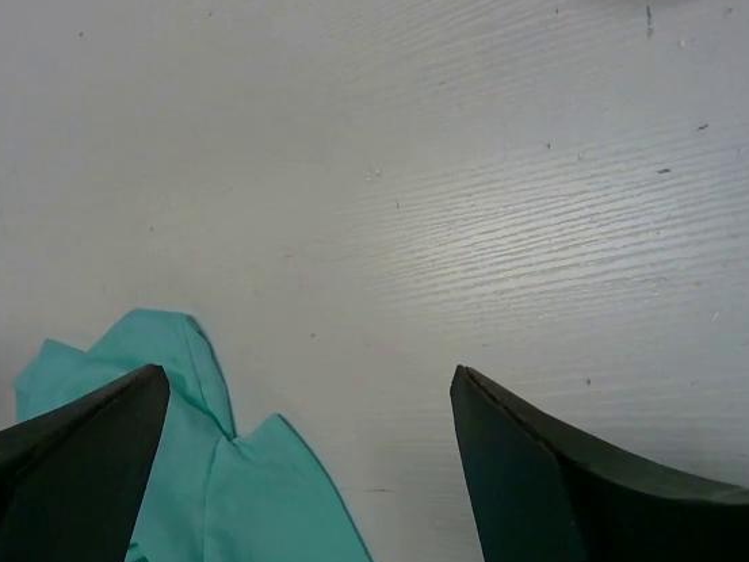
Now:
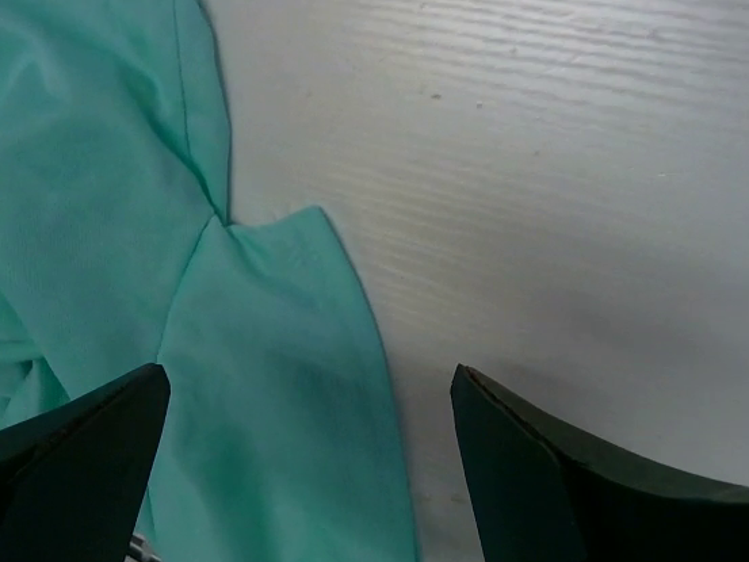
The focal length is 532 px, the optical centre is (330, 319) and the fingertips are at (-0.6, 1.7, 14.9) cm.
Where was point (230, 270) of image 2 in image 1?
[234, 463]
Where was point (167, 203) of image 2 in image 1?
[195, 436]
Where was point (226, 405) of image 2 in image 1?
[255, 560]
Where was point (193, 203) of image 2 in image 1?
[209, 432]
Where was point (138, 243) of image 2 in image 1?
[183, 462]
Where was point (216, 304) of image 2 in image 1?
[231, 487]
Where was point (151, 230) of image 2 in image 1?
[188, 453]
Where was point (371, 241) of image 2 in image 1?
[310, 422]
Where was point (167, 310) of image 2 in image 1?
[204, 498]
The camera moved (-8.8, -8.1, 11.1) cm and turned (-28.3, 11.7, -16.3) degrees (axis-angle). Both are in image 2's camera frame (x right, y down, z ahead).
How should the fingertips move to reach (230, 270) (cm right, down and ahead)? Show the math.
Same point in image 1: (234, 463)
Lens distortion: small
Corrected for the turn = (234, 463) rotated by (28.3, -11.7, 16.3) degrees = (114, 146)
Shift in y = 146 - 270 = -124 px
Pixels from centre = 146 - 319 = -173 px
Depth = (focal length · move down - pixels from centre · move ahead) / shift = (532 · (-8.1) - (-173) · 11.1) / (-124) = (-4309.2 - (-1920.3)) / (-124) = -2388.9 / (-124) = 19.3 cm
Right of the camera = (x - centre x) · depth / focal length = (230 - 330) · 19.3 / 532 = -3.6 cm
Down from the camera = (y - centre y) · depth / focal length = (270 - 319) · 19.3 / 532 = -1.8 cm
Offset = (right, down, depth) - fingertips = (-3.6, -1.8, 19.3) - (-0.6, 1.7, 14.9) = (-3.0, -3.5, 4.4) cm
Between the fingers? no
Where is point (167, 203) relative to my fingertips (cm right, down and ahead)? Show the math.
Same point in image 1: (195, 436)
Lens distortion: small
Corrected for the turn = (195, 436) rotated by (28.3, -11.7, 16.3) degrees = (72, 103)
Shift in y = 103 - 203 = -100 px
Pixels from centre = 103 - 319 = -216 px
Depth = (focal length · move down - pixels from centre · move ahead) / shift = (532 · (-8.1) - (-216) · 11.1) / (-100) = (-4309.2 - (-2397.6)) / (-100) = -1911.6 / (-100) = 19.1 cm
Right of the camera = (x - centre x) · depth / focal length = (167 - 330) · 19.1 / 532 = -5.9 cm
Down from the camera = (y - centre y) · depth / focal length = (203 - 319) · 19.1 / 532 = -4.2 cm
Offset = (right, down, depth) - fingertips = (-5.9, -4.2, 19.1) - (-0.6, 1.7, 14.9) = (-5.3, -5.9, 4.2) cm
Between the fingers? no
